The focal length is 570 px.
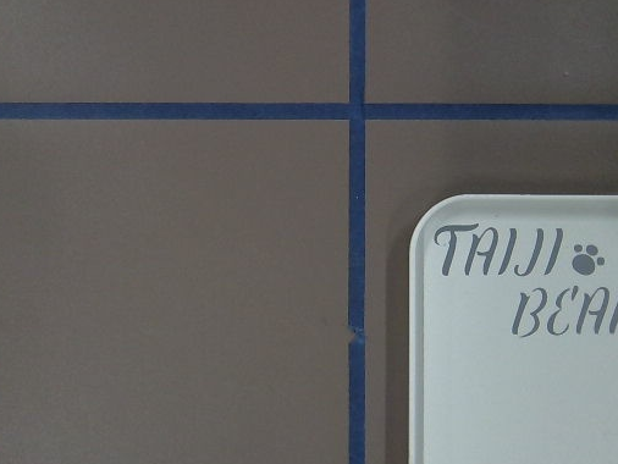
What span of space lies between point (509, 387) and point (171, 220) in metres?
0.230

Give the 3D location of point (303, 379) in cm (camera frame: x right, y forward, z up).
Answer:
(-0.3, 34.5, -9.0)

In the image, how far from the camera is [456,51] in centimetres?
35.3

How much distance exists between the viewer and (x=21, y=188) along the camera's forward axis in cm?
33.6

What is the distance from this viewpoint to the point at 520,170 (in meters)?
0.355

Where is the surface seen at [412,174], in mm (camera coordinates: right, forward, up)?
(62, 351, 35)

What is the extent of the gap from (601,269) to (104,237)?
30.3 centimetres

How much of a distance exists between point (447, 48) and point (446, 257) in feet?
0.415

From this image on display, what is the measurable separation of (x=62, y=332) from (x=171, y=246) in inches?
3.35

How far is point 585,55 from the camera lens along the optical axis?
35.8cm

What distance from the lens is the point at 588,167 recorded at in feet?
1.173

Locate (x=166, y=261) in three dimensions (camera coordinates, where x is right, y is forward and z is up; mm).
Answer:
(-87, 341, -18)

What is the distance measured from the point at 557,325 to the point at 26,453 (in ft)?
1.095

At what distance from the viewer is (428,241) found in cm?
34.8

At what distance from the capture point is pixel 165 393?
340 millimetres

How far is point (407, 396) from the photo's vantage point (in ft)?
1.142

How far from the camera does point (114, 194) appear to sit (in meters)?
0.340

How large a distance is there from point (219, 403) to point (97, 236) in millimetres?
126
